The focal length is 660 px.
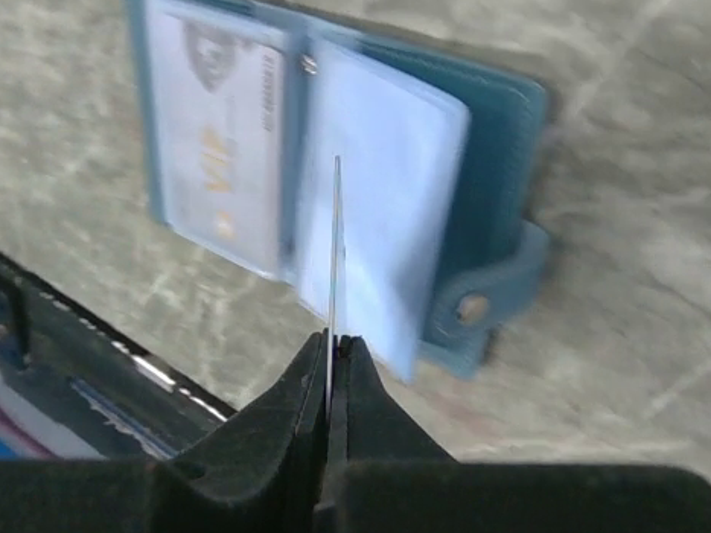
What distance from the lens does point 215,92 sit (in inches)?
8.84

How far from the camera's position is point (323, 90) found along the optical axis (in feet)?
0.669

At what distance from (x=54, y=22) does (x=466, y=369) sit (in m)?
0.222

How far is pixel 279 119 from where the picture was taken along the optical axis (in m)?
0.214

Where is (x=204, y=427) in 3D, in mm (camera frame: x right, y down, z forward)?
(-82, 88, 362)

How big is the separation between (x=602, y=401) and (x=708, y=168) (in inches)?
3.26

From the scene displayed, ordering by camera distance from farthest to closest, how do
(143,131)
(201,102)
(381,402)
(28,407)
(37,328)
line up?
(28,407)
(37,328)
(143,131)
(201,102)
(381,402)

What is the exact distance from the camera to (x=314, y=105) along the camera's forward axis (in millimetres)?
209

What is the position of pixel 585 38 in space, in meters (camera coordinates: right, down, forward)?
(0.057, -0.057, 0.163)

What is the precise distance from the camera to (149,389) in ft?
1.244

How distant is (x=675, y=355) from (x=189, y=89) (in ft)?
0.587

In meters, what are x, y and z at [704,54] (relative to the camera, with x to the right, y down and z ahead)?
(0.080, -0.049, 0.150)

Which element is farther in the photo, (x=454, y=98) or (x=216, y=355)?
(x=216, y=355)

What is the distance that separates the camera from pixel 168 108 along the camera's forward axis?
0.797 feet

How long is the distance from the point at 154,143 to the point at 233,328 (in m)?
0.091

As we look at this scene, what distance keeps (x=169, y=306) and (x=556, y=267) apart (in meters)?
0.203

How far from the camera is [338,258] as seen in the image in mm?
227

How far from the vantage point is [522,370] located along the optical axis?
0.221m

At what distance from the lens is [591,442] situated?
21.7cm

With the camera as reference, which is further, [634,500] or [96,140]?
[96,140]

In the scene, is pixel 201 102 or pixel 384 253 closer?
pixel 384 253

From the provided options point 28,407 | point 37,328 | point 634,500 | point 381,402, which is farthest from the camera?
point 28,407

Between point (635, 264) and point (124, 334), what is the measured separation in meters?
0.280
